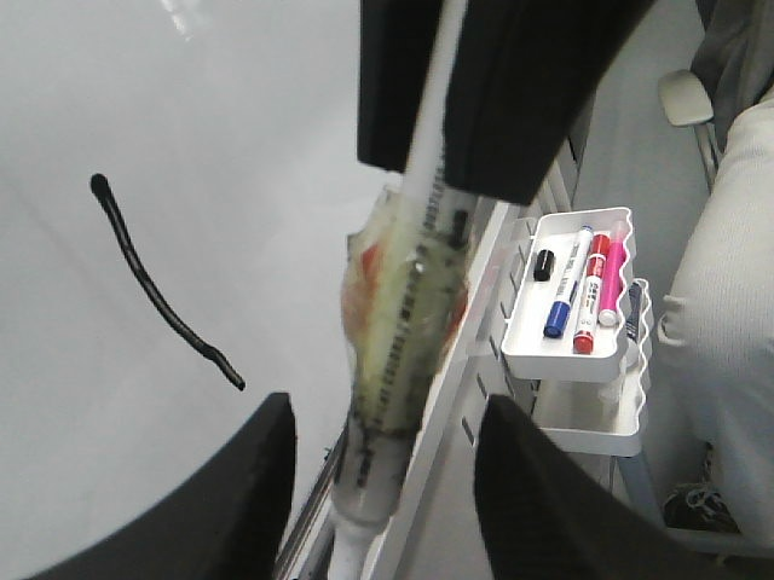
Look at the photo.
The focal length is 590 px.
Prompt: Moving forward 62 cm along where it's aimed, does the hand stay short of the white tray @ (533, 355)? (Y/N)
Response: N

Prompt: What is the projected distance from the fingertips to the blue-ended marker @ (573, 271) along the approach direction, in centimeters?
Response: Around 39.3 cm

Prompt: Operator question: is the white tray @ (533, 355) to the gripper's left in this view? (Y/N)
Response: N

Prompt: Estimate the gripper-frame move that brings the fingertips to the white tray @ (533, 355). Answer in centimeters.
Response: 11.6 cm right; 15.2 cm down; 30.3 cm forward

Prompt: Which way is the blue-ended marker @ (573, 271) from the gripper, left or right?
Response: Right

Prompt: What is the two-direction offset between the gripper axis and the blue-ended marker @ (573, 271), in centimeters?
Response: 17.0 cm right; 11.8 cm down

